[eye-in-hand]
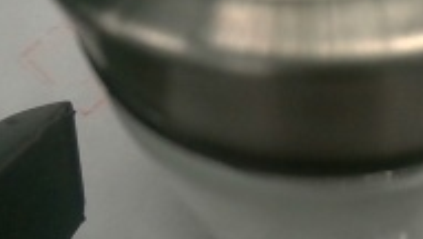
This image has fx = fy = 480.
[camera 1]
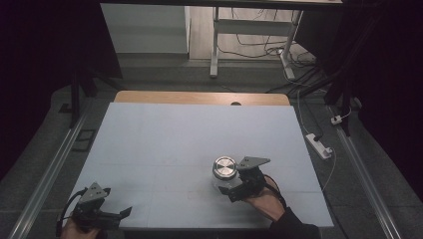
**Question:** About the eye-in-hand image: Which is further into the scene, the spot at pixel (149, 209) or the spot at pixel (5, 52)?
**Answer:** the spot at pixel (5, 52)

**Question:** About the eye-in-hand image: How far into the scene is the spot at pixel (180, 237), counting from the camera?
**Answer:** 14.5 centimeters

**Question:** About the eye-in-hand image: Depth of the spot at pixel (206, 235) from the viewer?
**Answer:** 14.3 centimeters

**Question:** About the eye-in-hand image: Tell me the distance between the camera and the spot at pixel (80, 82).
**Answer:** 18.1 centimeters

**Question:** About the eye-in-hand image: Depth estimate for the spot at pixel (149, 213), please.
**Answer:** 15.1 centimeters

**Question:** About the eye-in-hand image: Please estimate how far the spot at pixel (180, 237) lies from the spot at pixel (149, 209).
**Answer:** 1.4 centimeters

